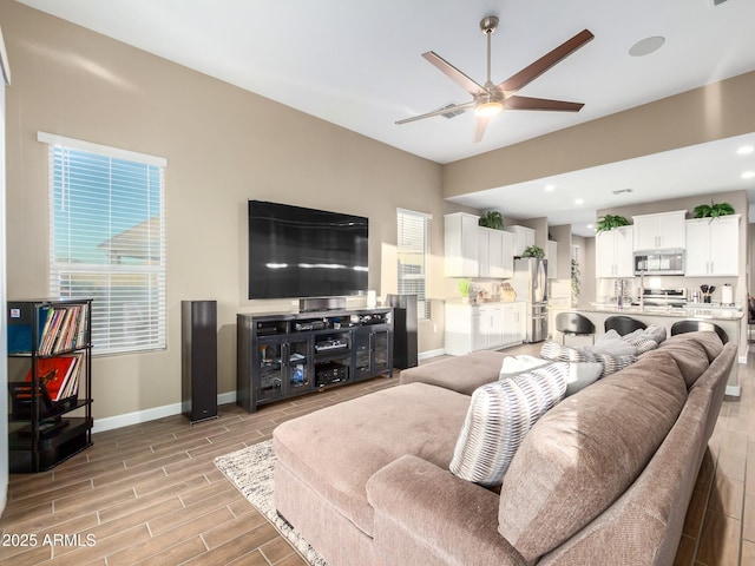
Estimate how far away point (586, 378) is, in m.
1.54
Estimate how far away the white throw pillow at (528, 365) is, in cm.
186.6
